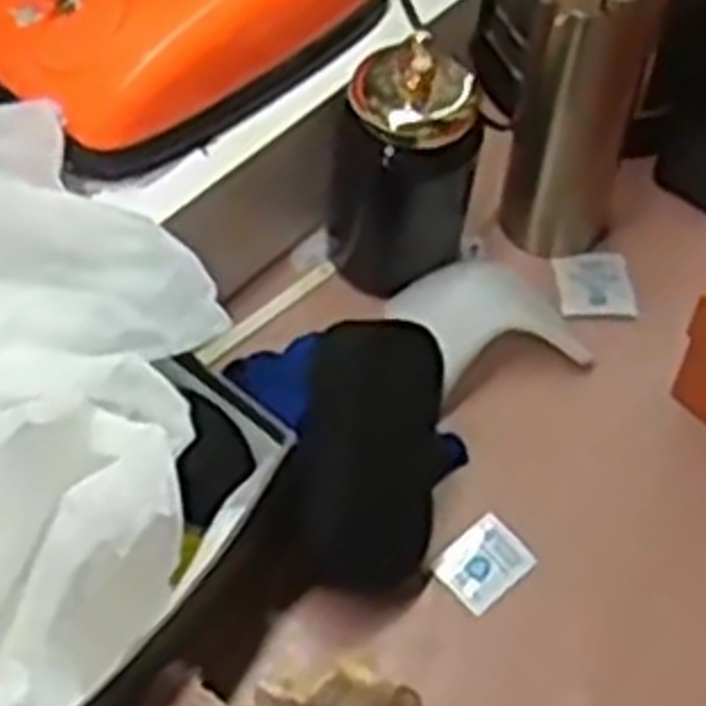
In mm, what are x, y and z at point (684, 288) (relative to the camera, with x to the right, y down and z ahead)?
(210, -41, 906)

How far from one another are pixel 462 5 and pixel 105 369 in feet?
1.064

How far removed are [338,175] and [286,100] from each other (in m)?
0.061

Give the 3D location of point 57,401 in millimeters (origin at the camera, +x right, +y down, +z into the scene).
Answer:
(-130, 21, 642)

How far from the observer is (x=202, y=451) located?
71.5cm

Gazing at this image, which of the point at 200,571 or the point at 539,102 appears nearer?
the point at 200,571

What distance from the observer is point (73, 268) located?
676mm

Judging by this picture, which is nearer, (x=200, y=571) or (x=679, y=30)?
(x=200, y=571)

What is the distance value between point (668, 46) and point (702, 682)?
35.0cm

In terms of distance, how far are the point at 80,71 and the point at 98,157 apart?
4.3cm

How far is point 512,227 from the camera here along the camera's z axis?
849 millimetres

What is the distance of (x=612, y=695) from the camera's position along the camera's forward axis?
70.0 cm

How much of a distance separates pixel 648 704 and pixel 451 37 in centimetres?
38.5

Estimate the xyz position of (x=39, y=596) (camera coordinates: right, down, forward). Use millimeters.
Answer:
(-126, 97, 597)

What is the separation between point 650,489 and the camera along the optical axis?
760 millimetres

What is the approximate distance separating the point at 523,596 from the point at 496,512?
0.146 ft

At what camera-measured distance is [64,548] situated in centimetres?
58.3

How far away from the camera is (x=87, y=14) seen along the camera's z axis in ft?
2.284

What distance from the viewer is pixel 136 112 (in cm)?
71.6

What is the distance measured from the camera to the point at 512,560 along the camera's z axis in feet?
2.408
